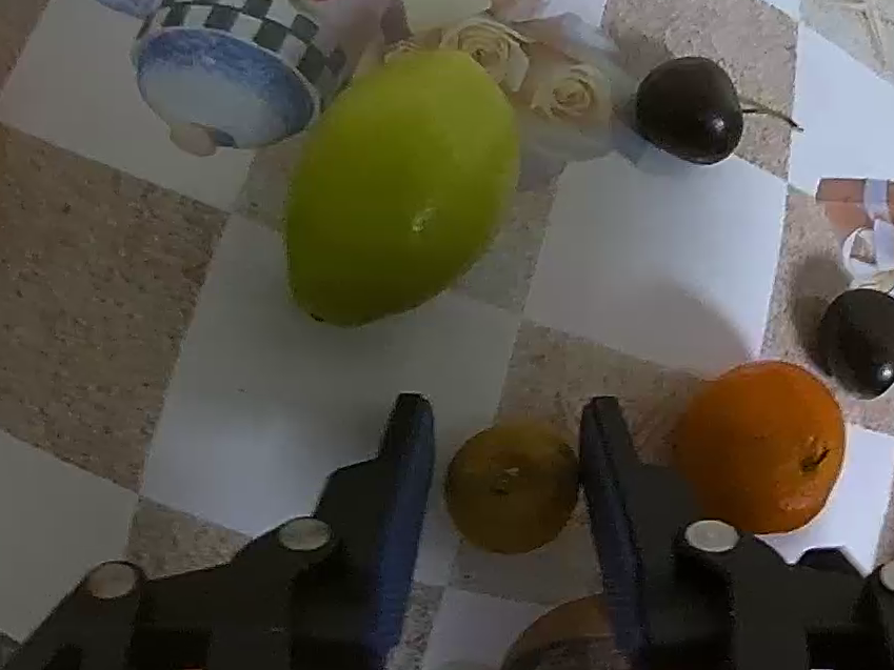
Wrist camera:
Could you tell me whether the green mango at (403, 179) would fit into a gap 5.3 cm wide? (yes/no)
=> yes
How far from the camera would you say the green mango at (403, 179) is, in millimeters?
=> The depth is 104 mm.
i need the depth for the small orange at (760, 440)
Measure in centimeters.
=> Approximately 12.0 cm.
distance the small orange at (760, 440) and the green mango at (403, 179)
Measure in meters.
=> Straight line: 0.086 m.
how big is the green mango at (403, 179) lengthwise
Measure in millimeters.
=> I'd guess 52 mm.
